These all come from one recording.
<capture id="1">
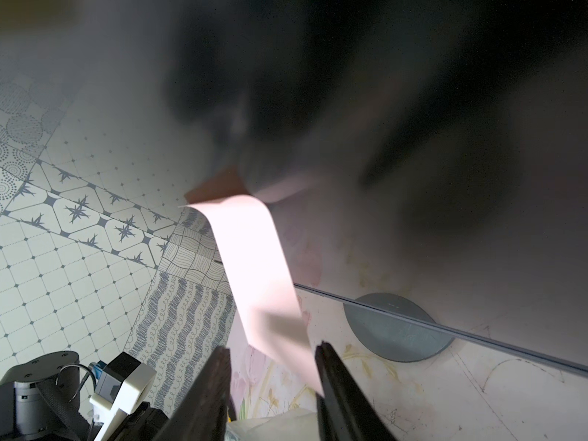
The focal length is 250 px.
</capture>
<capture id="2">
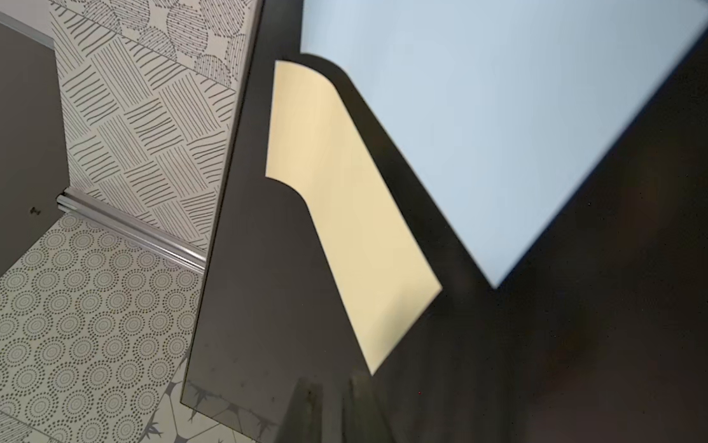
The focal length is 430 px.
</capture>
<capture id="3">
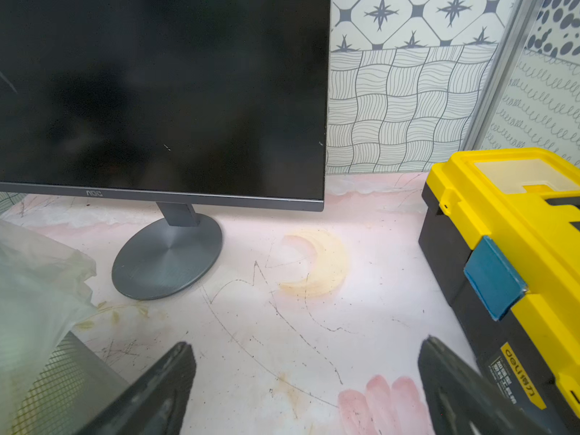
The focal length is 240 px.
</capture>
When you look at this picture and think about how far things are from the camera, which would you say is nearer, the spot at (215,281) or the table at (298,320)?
The table at (298,320)
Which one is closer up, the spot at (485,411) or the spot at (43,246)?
The spot at (485,411)
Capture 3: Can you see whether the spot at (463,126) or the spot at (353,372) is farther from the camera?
The spot at (463,126)
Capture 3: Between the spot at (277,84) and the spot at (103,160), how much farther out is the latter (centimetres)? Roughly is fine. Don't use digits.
Eight centimetres
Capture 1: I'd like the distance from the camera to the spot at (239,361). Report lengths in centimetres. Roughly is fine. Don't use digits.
Sixty-five centimetres
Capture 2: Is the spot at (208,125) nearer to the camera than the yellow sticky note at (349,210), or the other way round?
The yellow sticky note at (349,210)
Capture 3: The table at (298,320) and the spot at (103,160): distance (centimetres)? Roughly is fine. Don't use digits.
Thirty-two centimetres
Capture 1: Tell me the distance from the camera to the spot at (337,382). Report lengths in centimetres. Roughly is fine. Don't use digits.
Eight centimetres
